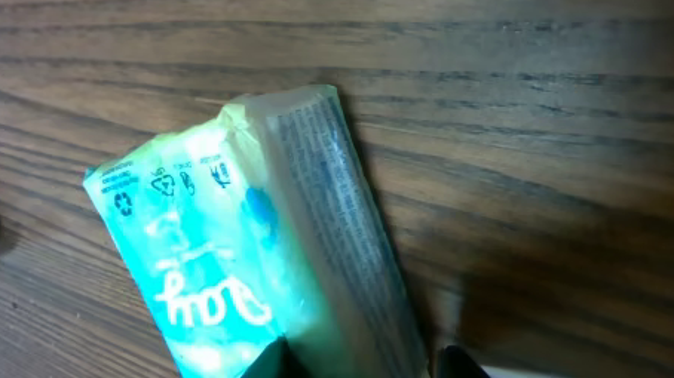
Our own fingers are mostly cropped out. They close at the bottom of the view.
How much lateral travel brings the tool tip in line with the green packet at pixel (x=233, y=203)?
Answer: Left 24 mm.
